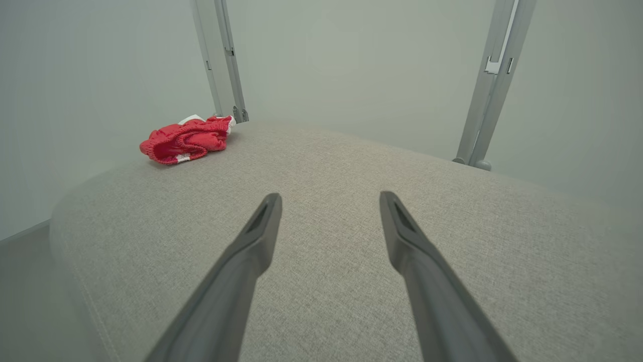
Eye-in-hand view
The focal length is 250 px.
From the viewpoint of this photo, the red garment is 442 mm away.
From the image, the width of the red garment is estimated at 66 mm.
